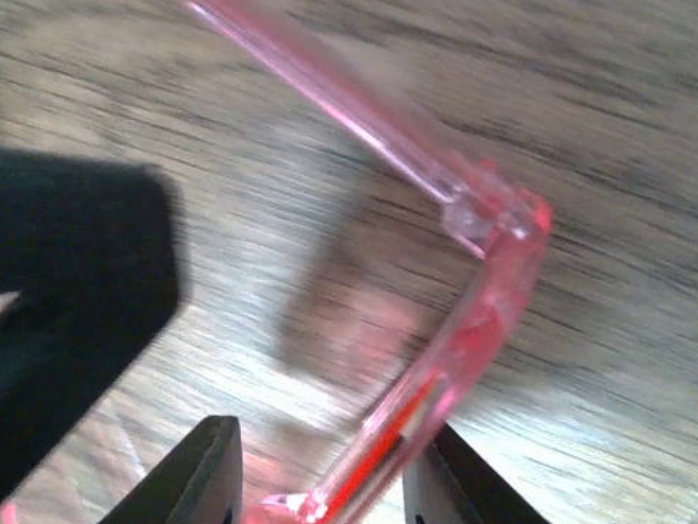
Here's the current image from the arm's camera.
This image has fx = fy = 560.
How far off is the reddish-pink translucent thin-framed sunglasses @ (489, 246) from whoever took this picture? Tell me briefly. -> It's about 0.088 m away.
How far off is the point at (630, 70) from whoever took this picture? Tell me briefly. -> It's about 0.074 m away.
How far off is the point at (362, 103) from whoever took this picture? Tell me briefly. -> It's about 0.084 m away.
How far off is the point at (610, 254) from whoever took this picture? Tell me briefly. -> It's about 0.085 m away.
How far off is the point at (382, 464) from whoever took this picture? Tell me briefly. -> It's about 0.110 m away.
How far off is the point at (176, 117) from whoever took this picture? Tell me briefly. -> It's about 0.091 m away.
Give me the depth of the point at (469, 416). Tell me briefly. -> 0.102 m from the camera.
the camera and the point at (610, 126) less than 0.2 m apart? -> Yes.
